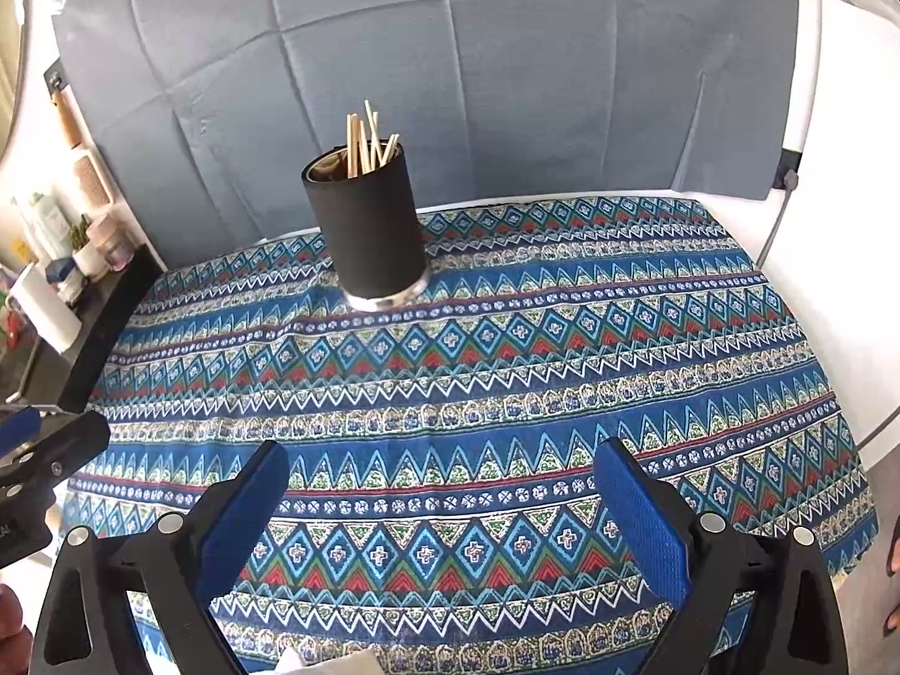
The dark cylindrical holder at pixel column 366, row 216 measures 10 centimetres across.
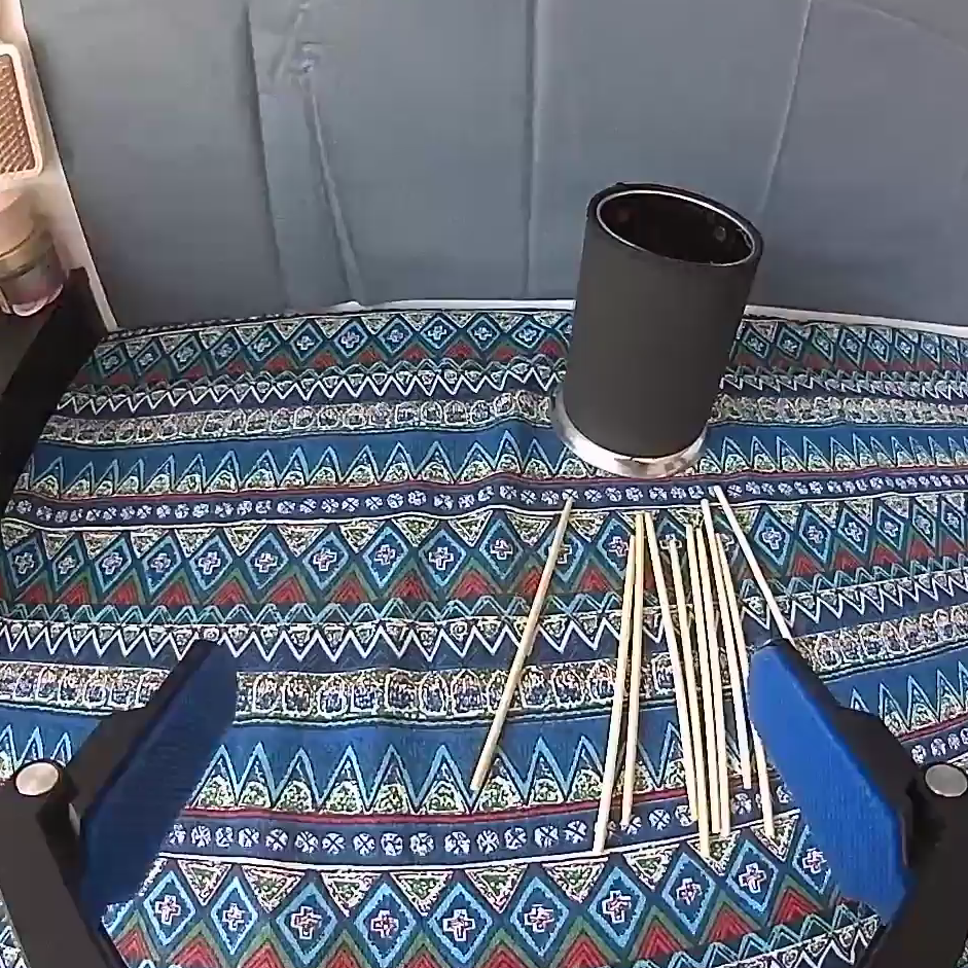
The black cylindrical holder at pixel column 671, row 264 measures 10 centimetres across.
